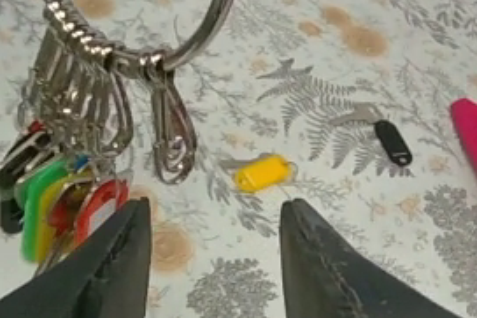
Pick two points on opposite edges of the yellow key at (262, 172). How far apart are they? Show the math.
True size ≈ 4.8 cm
Endpoints: (235, 183), (290, 163)
Apparent size = sqrt((290 - 235)^2 + (183 - 163)^2) = 59 px
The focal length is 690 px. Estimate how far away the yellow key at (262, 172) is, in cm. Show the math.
Distance from the camera = focal length * true size / apparent size = 690 * 4.8 / 59 = 56.1 cm
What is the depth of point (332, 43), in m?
0.665
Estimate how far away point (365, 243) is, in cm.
51.7
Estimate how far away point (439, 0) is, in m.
0.747
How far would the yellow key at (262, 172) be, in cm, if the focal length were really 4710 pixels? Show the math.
Distance from the camera = focal length * true size / apparent size = 4710 * 4.8 / 59 = 383.2 cm
